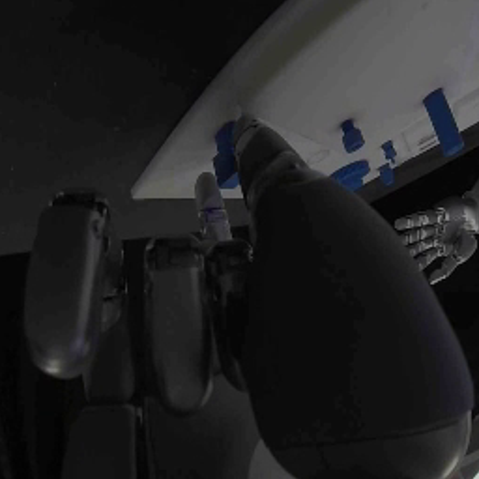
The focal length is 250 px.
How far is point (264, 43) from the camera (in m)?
0.09
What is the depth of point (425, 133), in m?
0.27
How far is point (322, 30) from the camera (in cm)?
8.8
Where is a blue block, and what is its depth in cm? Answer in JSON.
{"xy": [442, 118], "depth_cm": 14.7}
